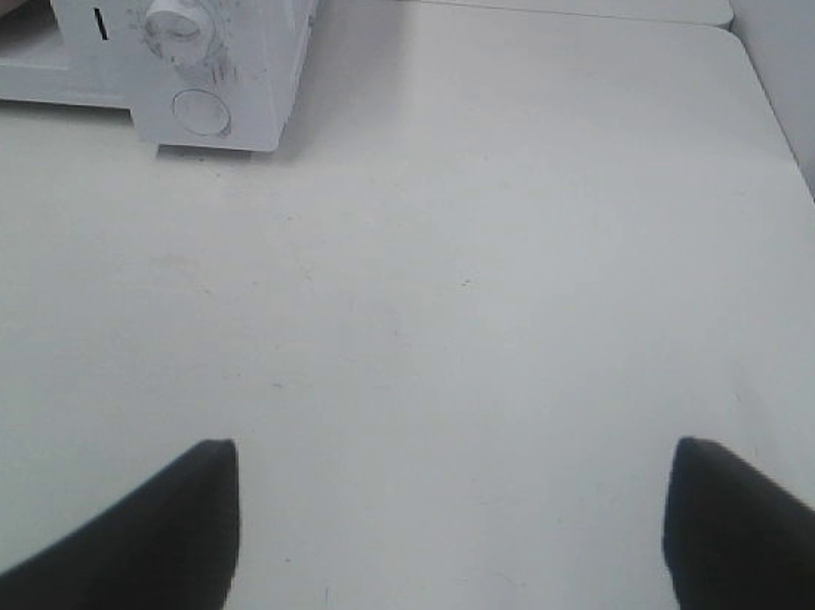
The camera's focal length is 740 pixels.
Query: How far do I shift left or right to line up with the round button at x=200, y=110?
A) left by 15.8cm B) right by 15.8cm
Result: A)
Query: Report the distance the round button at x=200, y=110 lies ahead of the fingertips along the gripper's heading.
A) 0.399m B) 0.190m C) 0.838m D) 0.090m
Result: A)
